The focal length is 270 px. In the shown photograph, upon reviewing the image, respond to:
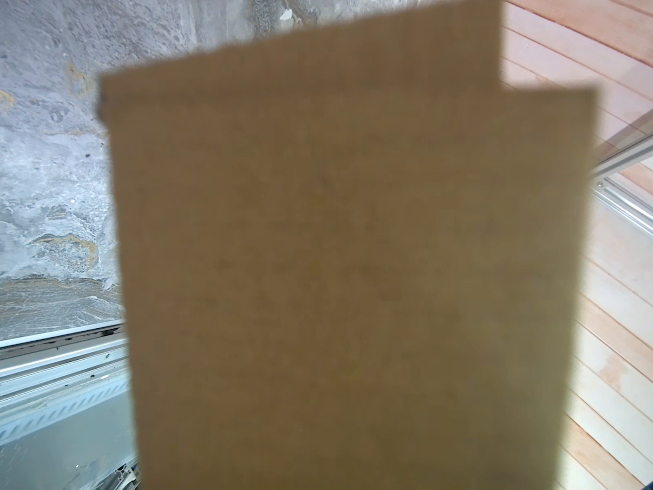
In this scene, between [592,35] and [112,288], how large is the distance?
0.789 m

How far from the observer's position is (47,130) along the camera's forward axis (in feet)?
0.498

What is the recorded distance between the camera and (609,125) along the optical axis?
0.607 meters

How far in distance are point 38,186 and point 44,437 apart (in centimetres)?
36.3

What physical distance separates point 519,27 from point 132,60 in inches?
27.26

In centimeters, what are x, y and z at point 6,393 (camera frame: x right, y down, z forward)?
(-30.6, 13.2, 24.4)

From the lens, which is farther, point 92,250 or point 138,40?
point 92,250

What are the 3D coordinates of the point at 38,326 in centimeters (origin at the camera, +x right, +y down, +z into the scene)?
(-25.0, 6.5, 22.5)

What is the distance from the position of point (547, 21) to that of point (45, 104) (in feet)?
2.375

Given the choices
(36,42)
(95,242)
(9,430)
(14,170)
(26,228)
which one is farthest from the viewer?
(9,430)

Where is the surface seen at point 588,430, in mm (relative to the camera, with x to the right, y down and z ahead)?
(676, 449, 727)

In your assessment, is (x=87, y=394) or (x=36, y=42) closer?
(x=36, y=42)

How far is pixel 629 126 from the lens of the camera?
579mm

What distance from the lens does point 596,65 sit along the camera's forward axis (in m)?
0.527

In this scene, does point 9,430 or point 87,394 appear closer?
point 9,430

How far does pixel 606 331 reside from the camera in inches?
28.41

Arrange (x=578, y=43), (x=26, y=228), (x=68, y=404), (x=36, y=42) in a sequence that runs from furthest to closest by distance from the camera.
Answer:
(x=578, y=43) > (x=68, y=404) > (x=26, y=228) > (x=36, y=42)

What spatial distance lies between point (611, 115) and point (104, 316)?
0.918 metres

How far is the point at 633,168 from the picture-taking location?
64.0 cm

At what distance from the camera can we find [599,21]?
46.7 centimetres

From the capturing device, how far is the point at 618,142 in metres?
0.620

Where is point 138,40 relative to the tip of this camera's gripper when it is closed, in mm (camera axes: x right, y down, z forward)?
(-106, -166, 68)

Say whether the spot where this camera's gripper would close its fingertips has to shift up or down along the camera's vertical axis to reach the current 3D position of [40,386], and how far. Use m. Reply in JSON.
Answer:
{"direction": "down", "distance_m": 0.086}

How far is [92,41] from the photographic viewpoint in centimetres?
14.4

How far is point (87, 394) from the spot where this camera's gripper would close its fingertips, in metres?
0.420

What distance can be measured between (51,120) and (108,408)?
1.428 feet

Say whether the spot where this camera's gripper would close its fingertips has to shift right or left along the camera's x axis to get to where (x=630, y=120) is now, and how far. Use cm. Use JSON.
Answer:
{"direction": "right", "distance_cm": 59.6}
